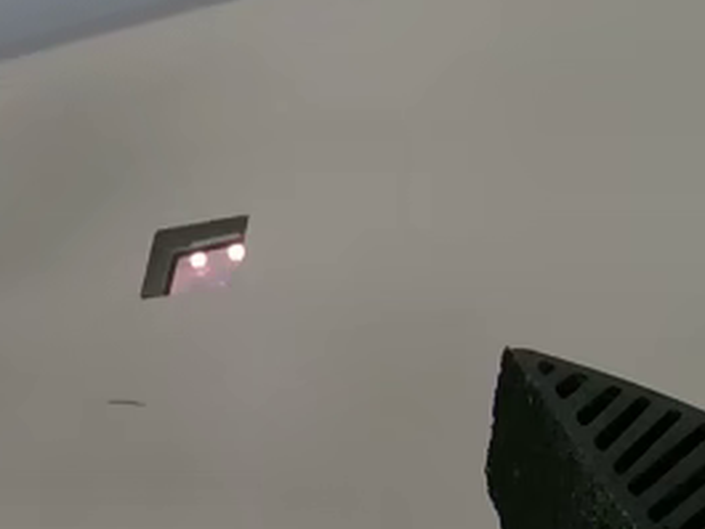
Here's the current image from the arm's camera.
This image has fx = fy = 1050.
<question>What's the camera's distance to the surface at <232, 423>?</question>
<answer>Around 523mm.</answer>
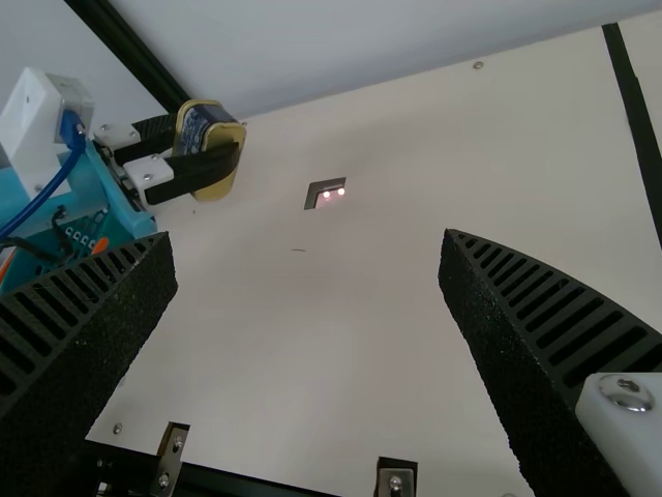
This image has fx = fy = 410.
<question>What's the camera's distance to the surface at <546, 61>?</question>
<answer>Around 551mm.</answer>
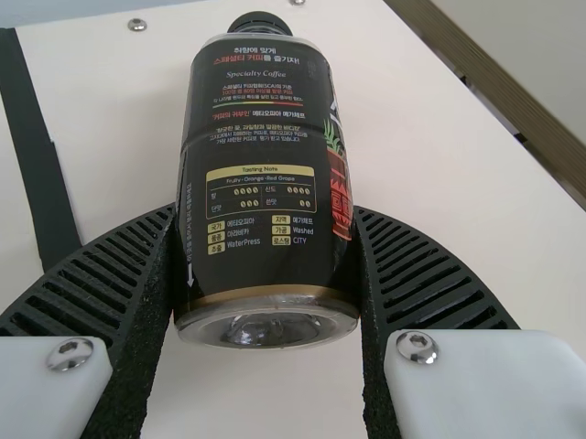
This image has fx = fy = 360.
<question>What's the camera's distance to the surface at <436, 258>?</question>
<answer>Around 91mm.</answer>
